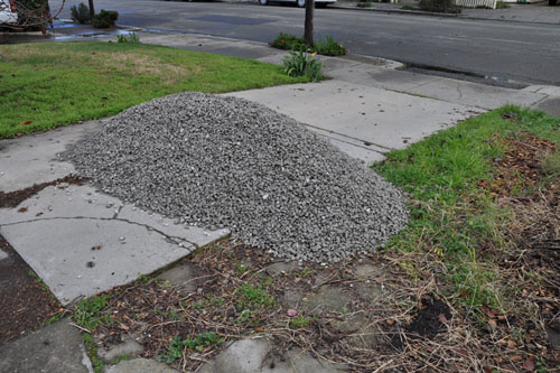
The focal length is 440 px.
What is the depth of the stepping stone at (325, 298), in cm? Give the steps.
Opposite edges: (304, 301), (351, 296)
Real size ≈ 29.2 cm
Apparent size = √((351 - 304)² + (301 - 296)²) = 47 px
Depth = focal length · real size / apparent size = 440 · 29.2 / 47 = 273.4 cm
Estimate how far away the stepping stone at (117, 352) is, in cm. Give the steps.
Opposite edges: (99, 358), (141, 344)
Real size ≈ 23.3 cm
Apparent size = √((141 - 99)² + (358 - 344)²) = 44 px
Depth = focal length · real size / apparent size = 440 · 23.3 / 44 = 233.0 cm
